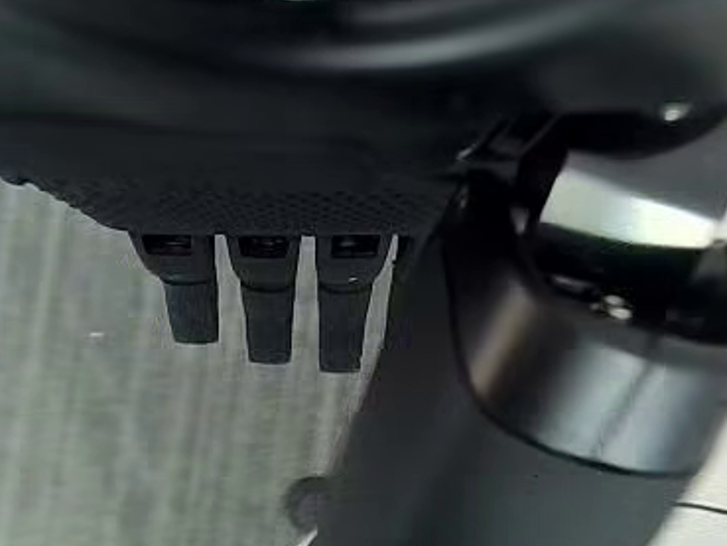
Give the depth of the surface at (x=341, y=359) relative to the camera. (in inches) Roughly is fine.
7

What's the camera depth reading for the surface at (x=229, y=192) in inches? Roughly is fine.
3

How far away from the viewer does the surface at (x=400, y=231) sit in inches? Roughly is fine.
4

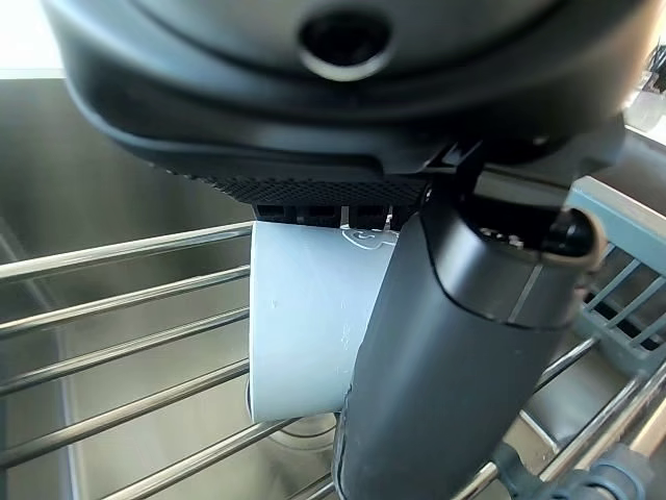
Give the depth of the surface at (x=420, y=203) relative to the camera. (in inches) Roughly is fine.
3

What's the camera depth reading for the surface at (x=272, y=345) in inches? Roughly is fine.
4

How far away from the viewer does the surface at (x=310, y=277) sit in inches? Roughly is fine.
4

